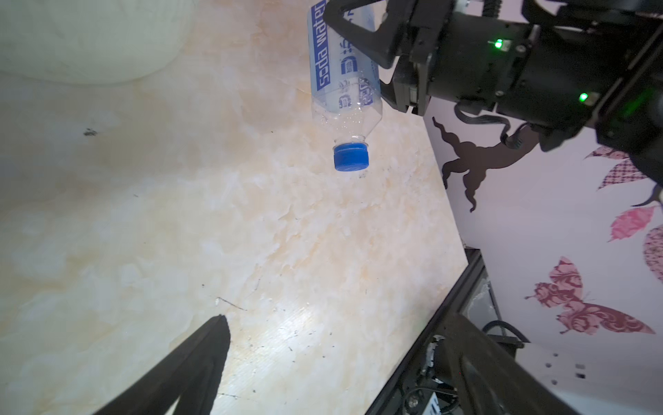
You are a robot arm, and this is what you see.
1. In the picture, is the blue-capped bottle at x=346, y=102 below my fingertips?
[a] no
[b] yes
[a] no
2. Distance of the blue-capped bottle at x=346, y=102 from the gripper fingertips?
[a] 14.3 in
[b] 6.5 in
[b] 6.5 in
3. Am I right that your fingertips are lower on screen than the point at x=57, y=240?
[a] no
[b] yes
[b] yes
